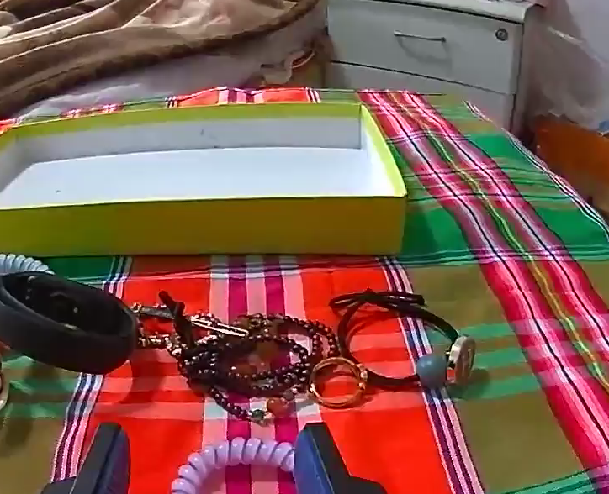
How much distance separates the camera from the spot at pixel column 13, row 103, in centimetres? roughly 58.8 cm
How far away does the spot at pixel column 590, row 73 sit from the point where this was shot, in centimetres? roughly 105.0 cm
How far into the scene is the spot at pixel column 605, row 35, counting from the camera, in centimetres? roughly 107.5 cm
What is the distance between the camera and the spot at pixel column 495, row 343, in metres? roughly 0.214 m
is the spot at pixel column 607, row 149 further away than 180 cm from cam no
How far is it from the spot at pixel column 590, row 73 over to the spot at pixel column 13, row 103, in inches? roughly 46.5 in
